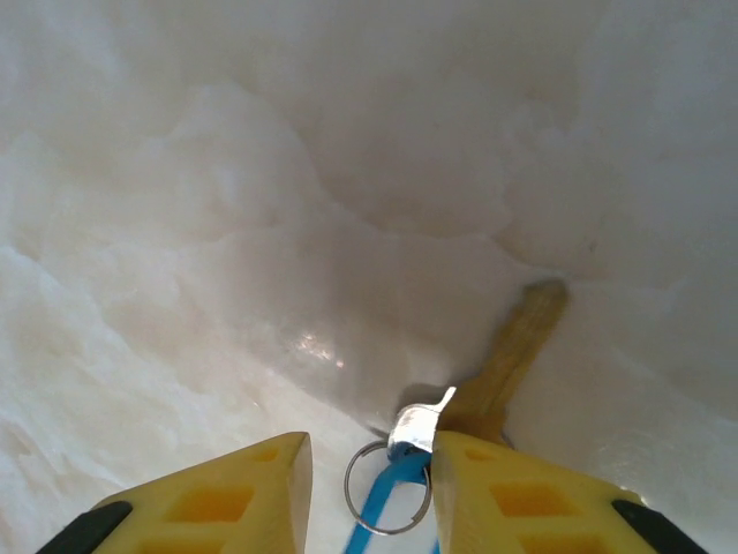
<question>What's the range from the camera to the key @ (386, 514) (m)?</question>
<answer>0.108</answer>
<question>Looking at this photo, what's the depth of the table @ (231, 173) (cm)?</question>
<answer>9.3</answer>
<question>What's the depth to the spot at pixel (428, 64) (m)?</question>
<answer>0.074</answer>
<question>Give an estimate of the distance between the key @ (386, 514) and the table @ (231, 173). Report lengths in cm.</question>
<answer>8.6</answer>
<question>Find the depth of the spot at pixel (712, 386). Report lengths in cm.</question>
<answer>7.5</answer>
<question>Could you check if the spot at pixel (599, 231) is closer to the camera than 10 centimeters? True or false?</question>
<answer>True</answer>
